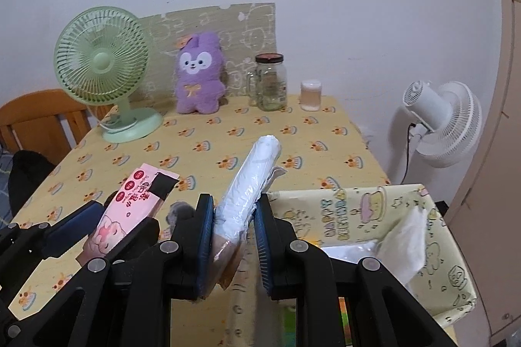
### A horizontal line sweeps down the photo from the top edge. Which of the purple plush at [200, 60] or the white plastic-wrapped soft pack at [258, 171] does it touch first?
the purple plush

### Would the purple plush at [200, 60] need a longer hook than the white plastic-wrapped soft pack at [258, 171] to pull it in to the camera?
yes

